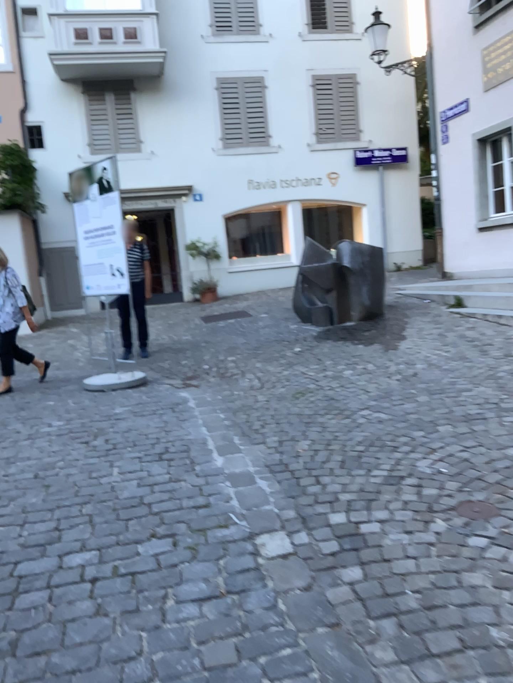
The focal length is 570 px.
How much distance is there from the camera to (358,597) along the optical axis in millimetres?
2033

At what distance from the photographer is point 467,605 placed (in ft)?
6.26

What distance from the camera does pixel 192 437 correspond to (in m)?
4.00

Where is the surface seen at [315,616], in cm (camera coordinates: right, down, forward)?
(20, 96, 196)

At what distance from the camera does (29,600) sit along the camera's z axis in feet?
7.27

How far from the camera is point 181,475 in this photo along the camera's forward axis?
332cm

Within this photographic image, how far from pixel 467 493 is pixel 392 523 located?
1.45 ft

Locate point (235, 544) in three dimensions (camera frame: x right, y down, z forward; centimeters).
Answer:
(-9, 92, 250)

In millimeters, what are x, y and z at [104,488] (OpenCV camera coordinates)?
(-842, 860, 3197)

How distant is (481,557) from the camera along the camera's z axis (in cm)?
216

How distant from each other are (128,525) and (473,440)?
1984 millimetres

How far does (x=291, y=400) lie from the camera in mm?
4691

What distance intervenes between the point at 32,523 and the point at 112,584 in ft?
2.63

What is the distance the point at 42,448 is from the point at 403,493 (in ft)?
8.24

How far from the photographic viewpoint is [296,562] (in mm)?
2301

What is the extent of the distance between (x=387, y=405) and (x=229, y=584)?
2332 millimetres

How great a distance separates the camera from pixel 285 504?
9.28ft
